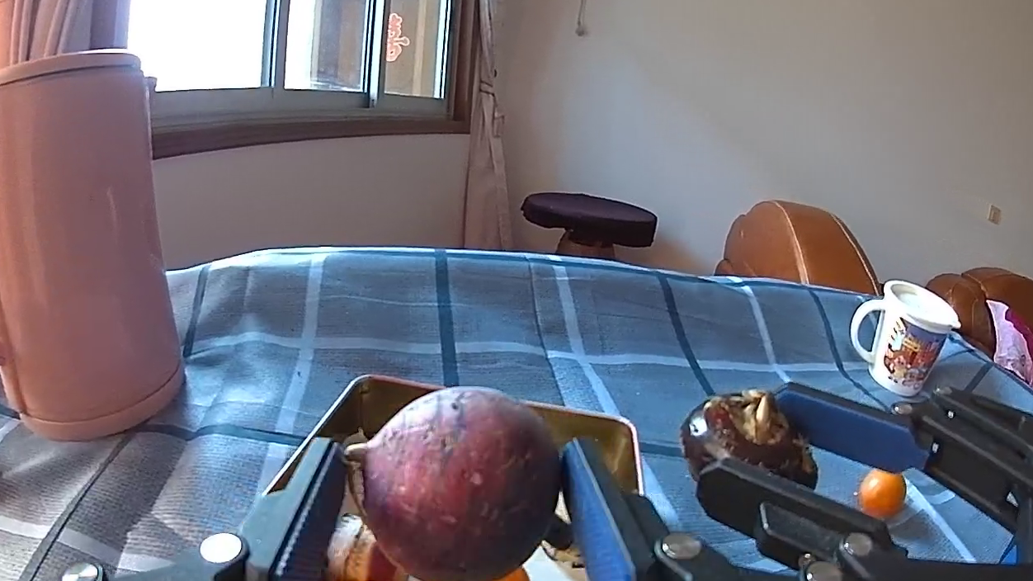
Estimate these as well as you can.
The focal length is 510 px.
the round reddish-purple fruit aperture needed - 47 mm
